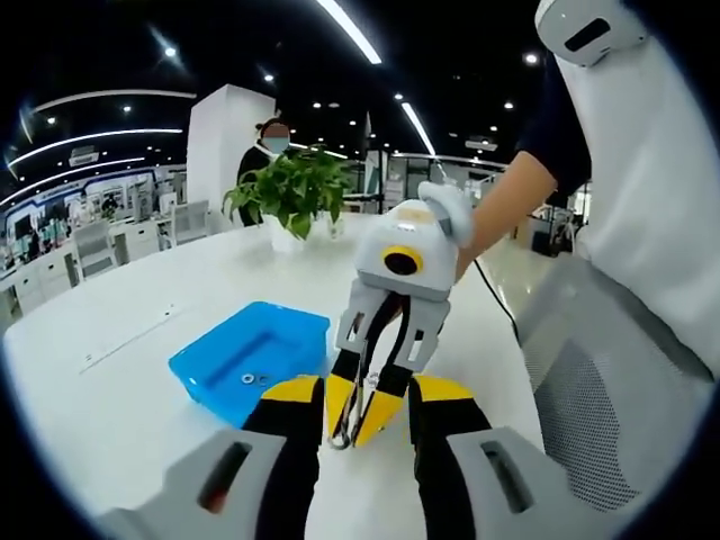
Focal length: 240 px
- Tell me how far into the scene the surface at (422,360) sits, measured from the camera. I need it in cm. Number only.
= 16.3
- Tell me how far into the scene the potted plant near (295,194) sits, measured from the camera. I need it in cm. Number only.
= 60.8
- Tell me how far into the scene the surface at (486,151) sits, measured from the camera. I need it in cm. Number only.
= 471.7
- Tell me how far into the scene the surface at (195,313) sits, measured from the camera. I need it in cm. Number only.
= 35.1
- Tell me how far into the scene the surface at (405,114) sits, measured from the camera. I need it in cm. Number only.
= 395.9
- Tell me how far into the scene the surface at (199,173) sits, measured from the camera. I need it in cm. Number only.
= 261.6
